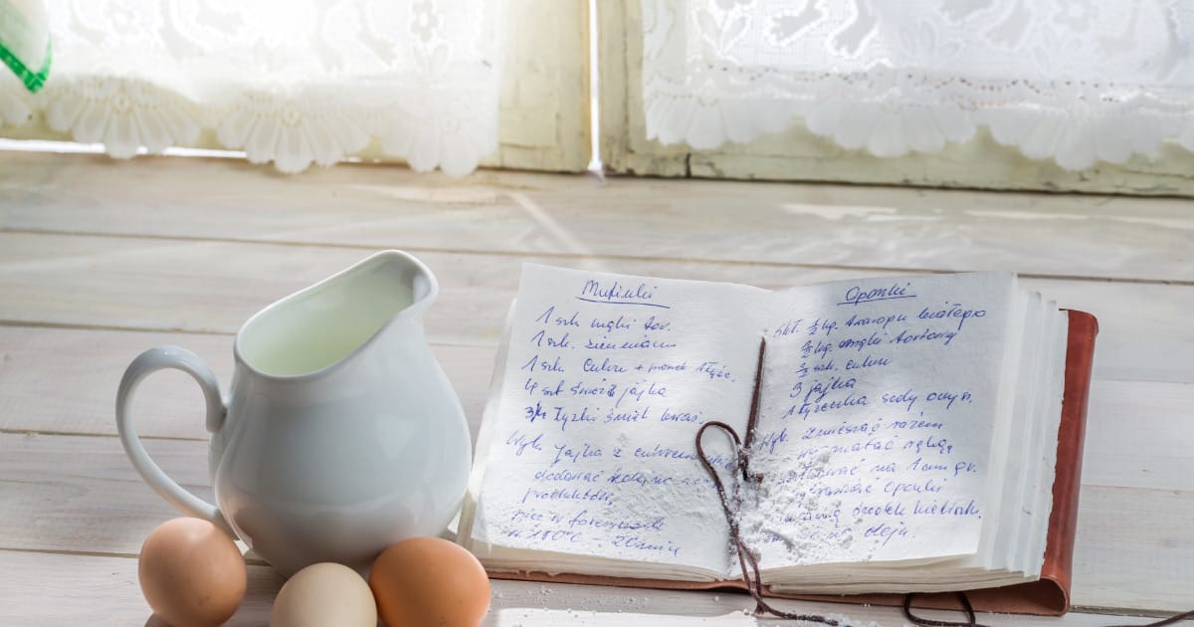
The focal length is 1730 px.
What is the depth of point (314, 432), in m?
0.757
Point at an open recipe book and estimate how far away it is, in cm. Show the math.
Pixel: (828, 437)
Edges: (484, 432), (1081, 437)
Size in pixels = sqrt((1081 - 484)^2 + (437 - 432)^2) = 597 px
Actual size: about 29.4 cm
Distance = focal length * actual size / size in pixels = 1730 * 29.4 / 597 = 85.2 cm
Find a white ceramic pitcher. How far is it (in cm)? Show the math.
Pixel: (323, 423)
Edges: (197, 516), (436, 292)
Size in pixels = sqrt((436 - 197)^2 + (516 - 292)^2) = 328 px
Actual size: about 14.7 cm
Distance = focal length * actual size / size in pixels = 1730 * 14.7 / 328 = 77.5 cm
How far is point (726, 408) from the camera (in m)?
0.877
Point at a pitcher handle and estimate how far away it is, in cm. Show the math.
Pixel: (135, 444)
Edges: (156, 346), (183, 512)
Size in pixels = sqrt((183 - 156)^2 + (512 - 346)^2) = 168 px
Actual size: about 7.5 cm
Distance = focal length * actual size / size in pixels = 1730 * 7.5 / 168 = 77.2 cm
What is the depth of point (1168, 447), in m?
0.916
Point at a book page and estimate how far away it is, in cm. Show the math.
Pixel: (617, 416)
Edges: (562, 551), (670, 280)
Size in pixels = sqrt((670 - 562)^2 + (551 - 280)^2) = 292 px
Actual size: about 14.9 cm
Distance = focal length * actual size / size in pixels = 1730 * 14.9 / 292 = 88.3 cm
